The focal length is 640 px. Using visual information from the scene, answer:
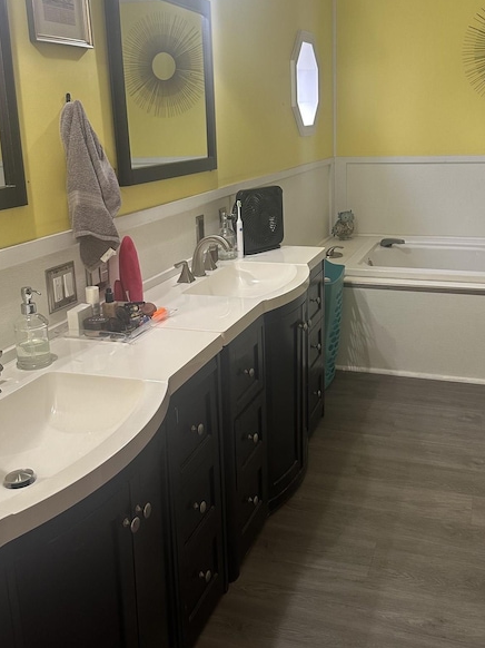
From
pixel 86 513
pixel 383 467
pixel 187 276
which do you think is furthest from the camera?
pixel 383 467

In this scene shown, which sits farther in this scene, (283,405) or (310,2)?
(310,2)

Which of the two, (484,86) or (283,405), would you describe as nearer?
(283,405)

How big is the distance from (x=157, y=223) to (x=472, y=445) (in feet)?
5.54

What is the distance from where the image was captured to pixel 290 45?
3467 mm

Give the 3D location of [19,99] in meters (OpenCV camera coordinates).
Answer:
(-0.53, -0.53, 1.51)

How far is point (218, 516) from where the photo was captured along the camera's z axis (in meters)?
1.87

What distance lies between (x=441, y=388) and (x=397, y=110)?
7.03 ft

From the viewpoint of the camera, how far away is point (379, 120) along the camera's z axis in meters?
4.52

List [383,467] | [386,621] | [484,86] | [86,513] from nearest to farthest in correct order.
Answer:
[86,513] < [386,621] < [383,467] < [484,86]

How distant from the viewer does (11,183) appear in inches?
59.2

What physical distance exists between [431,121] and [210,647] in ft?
12.3

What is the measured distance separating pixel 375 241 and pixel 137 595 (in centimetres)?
355

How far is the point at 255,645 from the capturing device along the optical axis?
1833 mm

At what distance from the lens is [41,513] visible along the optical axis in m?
1.02

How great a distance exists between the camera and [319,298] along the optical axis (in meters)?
2.81

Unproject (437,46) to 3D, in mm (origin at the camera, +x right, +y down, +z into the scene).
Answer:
(1342, -1908, 4232)

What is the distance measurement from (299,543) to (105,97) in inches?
61.6

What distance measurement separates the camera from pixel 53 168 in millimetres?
1656

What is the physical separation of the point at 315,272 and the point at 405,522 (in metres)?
1.02

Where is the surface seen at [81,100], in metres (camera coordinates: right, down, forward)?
(-0.44, -0.61, 1.73)

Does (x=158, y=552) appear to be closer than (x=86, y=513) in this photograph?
No

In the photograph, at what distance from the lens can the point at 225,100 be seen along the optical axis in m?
2.65
